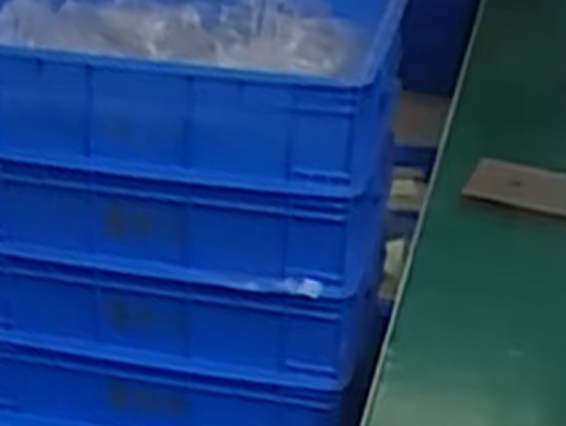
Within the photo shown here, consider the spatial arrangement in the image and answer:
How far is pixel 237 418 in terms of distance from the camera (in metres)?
1.20

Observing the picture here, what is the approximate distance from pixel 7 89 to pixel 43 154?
0.07 metres

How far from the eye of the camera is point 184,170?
3.661ft

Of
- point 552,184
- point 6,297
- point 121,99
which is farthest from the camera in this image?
point 6,297

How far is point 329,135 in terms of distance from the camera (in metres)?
1.08

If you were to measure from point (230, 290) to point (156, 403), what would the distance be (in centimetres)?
16.1

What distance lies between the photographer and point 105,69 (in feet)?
3.55

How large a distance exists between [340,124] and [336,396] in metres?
0.28

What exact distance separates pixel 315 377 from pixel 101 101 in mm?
330

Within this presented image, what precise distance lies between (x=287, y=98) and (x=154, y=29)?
0.24 metres

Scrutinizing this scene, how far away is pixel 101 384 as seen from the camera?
1.23 meters

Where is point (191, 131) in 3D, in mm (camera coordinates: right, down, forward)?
(-82, -73, 1107)

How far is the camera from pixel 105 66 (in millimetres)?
1084

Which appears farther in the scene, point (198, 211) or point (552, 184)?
point (198, 211)

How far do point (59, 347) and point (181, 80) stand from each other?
31.2 centimetres

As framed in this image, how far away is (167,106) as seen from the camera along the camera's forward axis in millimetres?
1099

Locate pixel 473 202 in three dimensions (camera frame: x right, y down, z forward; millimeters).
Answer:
(121, -7, 796)

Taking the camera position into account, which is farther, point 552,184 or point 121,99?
point 121,99

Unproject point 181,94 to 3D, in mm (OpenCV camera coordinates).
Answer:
(-91, -105, 1099)

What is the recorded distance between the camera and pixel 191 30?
4.189ft

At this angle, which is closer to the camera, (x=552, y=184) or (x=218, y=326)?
(x=552, y=184)

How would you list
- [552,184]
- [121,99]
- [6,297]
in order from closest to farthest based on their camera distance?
[552,184] → [121,99] → [6,297]

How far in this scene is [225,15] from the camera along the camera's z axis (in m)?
1.26
